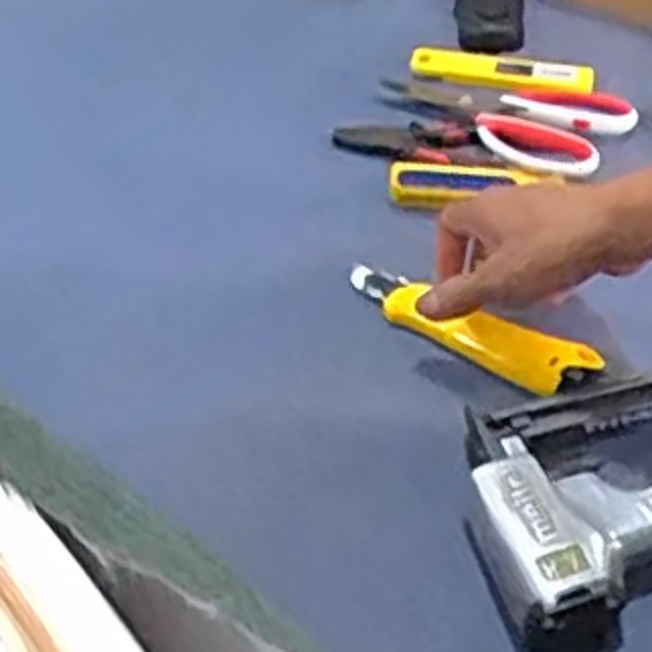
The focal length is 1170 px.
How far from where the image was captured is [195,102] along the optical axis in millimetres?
848

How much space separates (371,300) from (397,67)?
232 millimetres

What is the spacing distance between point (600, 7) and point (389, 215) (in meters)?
0.29

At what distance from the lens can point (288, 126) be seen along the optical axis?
82.4cm

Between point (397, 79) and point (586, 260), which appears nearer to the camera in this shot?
point (586, 260)

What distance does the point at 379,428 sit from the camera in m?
0.67

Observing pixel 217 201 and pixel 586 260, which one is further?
pixel 217 201

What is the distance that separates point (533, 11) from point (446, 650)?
524 millimetres

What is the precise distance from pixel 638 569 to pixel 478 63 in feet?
1.38

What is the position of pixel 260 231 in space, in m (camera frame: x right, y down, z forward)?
(-0.042, -0.061, 0.758)

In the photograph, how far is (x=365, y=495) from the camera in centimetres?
64.6

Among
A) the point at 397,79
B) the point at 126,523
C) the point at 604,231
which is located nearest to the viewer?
the point at 126,523

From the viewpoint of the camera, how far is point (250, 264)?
2.450ft

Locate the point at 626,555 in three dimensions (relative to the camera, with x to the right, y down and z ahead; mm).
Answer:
(147, 112, 573)

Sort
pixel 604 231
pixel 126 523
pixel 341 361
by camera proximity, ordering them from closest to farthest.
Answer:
pixel 126 523, pixel 604 231, pixel 341 361

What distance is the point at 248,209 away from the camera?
2.539 feet

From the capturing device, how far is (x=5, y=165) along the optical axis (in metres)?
0.84

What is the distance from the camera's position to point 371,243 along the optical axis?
29.26 inches

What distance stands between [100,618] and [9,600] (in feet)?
0.11

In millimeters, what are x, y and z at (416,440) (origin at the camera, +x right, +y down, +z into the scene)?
(51, 63, 657)

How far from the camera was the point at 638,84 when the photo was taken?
0.83 meters

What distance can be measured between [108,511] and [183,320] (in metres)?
0.38

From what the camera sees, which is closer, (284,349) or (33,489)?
(33,489)
